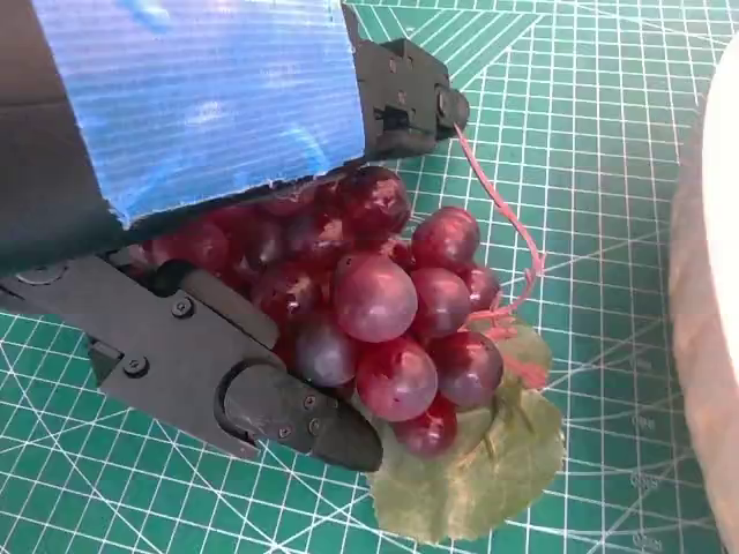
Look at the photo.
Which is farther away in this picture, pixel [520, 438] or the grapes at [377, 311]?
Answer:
pixel [520, 438]
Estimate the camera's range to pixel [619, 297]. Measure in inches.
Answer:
about 6.0 inches
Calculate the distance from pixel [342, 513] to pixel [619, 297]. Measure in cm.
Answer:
about 11.3 centimetres
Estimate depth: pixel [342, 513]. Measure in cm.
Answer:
about 12.7 centimetres
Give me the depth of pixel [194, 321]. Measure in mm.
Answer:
about 80 millimetres
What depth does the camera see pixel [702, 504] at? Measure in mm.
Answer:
about 121 millimetres
